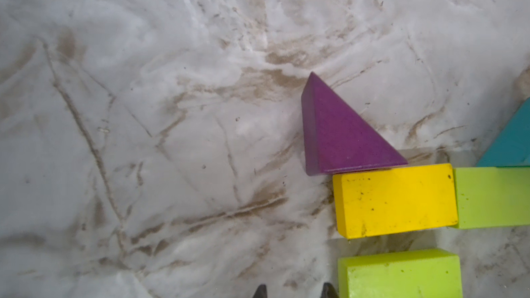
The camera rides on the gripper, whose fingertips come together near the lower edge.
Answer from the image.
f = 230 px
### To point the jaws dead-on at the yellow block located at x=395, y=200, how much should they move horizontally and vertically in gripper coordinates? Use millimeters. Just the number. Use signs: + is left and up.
(-50, 24)

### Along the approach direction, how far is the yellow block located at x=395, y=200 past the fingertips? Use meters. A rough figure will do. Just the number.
0.03

